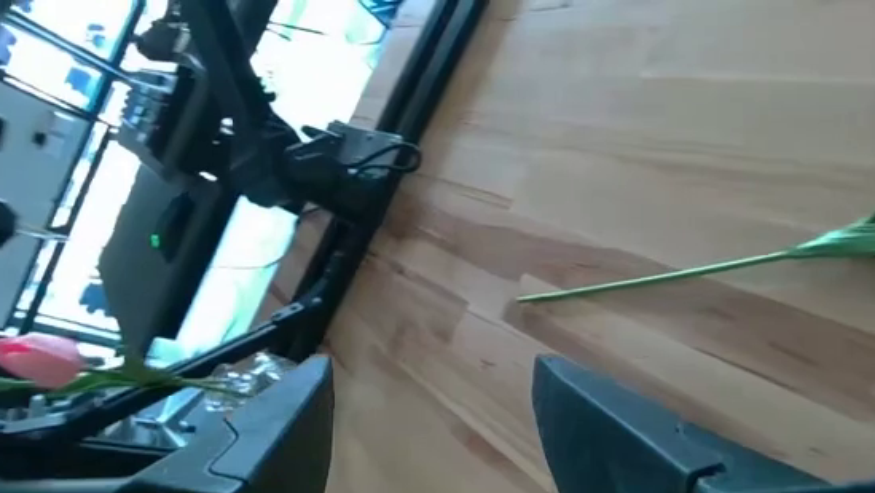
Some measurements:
Q: quick check: the pink bloom left or right of the tool tip
A: left
Q: How far is it, along the gripper's heading, from the fingertips to the pink bloom? No need to be exact.
A: around 163 mm
Q: Compute the depth of the stem at [716, 268] in camera coordinates. No need to be exact.
A: around 324 mm
Q: The stem at [716, 268]: left or right of the hand?
A: right
